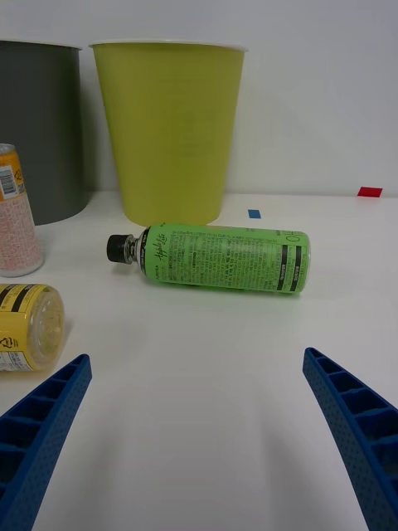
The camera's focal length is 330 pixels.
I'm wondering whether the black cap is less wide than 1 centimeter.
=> nope
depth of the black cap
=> I'd say 34.3 centimeters.
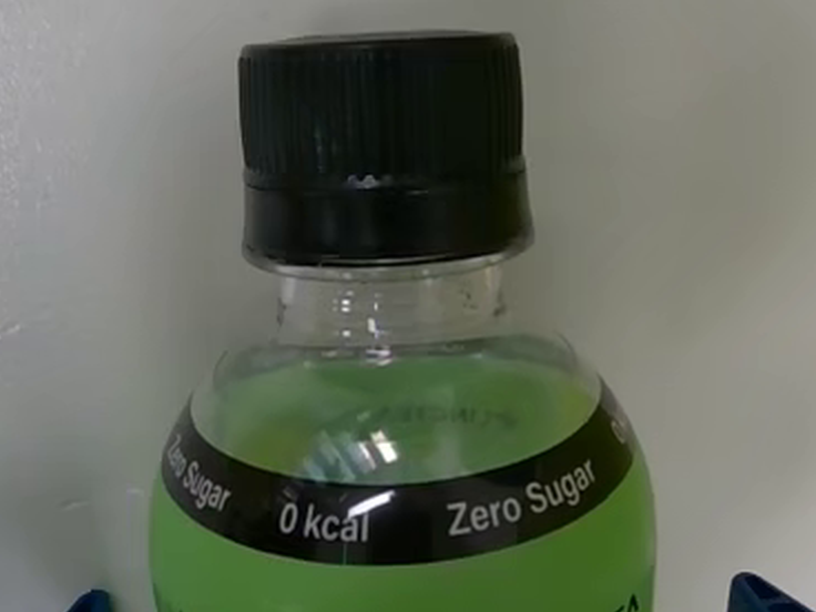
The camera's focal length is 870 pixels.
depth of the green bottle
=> I'd say 8.2 centimeters.
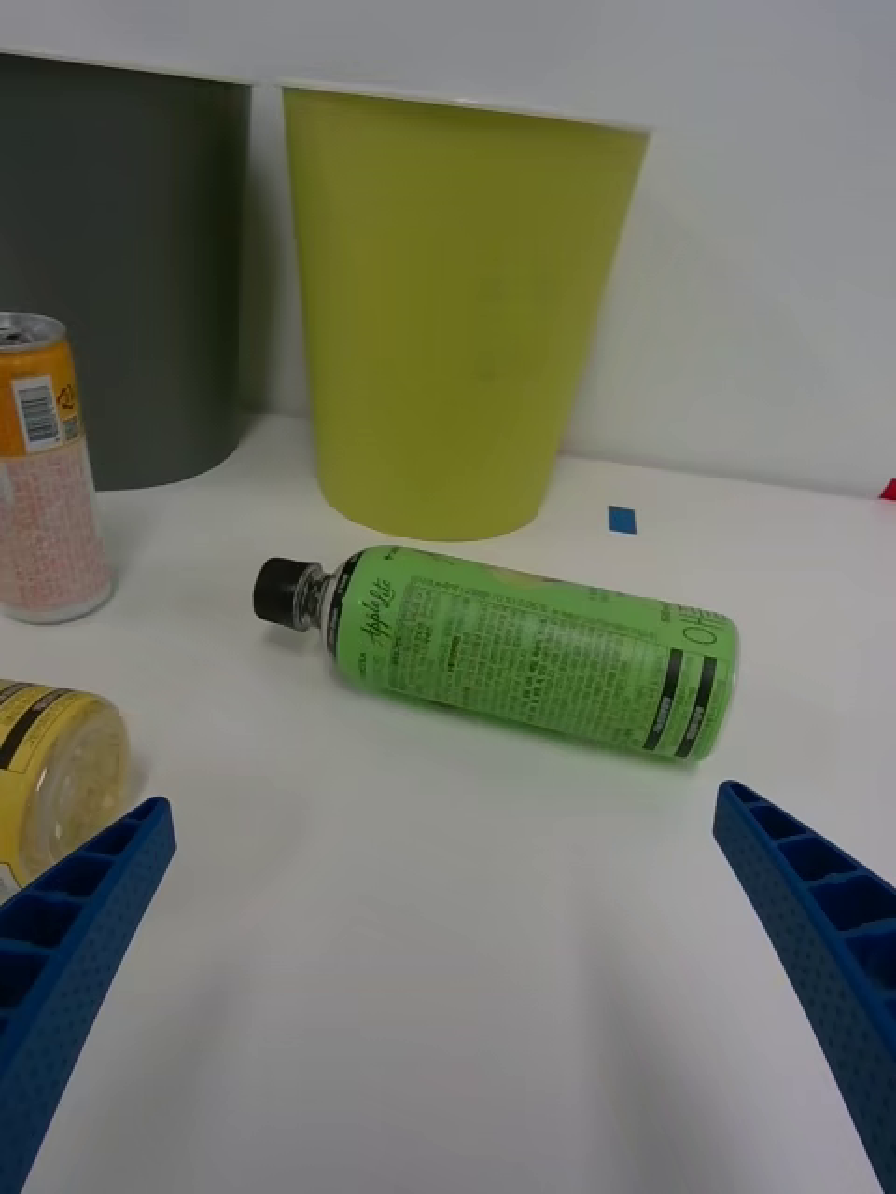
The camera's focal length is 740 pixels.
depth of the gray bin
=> I'd say 38.1 centimeters.
